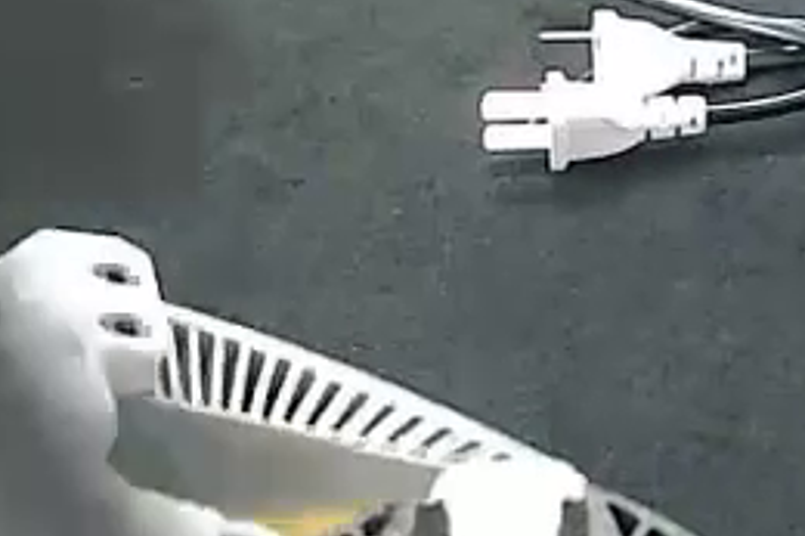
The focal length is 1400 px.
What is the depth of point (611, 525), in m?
0.12
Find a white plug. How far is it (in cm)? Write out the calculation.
Position in the image: (577, 122)
Edges: (480, 108), (663, 139)
Apparent span = √((663 − 480)² + (139 − 108)²) = 186 px
Real span ≈ 4.2 cm
Distance from the camera = focal length × real span / apparent span = 1400 × 4.2 / 186 = 31.6 cm
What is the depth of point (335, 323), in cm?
29.3
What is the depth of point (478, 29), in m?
0.34
